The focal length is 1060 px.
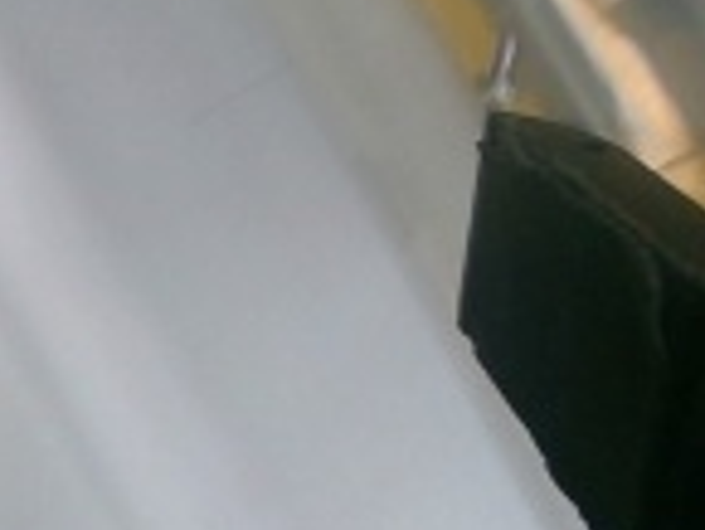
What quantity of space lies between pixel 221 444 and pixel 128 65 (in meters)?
0.151

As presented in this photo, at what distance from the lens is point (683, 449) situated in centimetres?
8.4

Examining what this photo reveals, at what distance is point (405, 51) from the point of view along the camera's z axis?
413 mm

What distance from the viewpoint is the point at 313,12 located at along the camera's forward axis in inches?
15.89

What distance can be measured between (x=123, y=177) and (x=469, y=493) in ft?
0.598

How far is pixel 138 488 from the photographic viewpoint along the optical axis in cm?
41.2

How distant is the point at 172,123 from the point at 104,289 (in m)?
0.069

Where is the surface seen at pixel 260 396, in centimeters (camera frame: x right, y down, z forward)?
(-3.7, 5.1, 41.8)

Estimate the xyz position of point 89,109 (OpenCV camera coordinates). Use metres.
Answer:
(-0.099, -0.059, 0.389)

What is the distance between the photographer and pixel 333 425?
42.5 centimetres

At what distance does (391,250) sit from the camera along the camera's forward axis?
42.2 centimetres

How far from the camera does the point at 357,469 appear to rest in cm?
43.0

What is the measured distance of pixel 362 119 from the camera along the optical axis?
0.413 meters

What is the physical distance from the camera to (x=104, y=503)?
409 mm

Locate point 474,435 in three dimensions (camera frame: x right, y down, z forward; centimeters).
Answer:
(4.4, 6.5, 43.8)
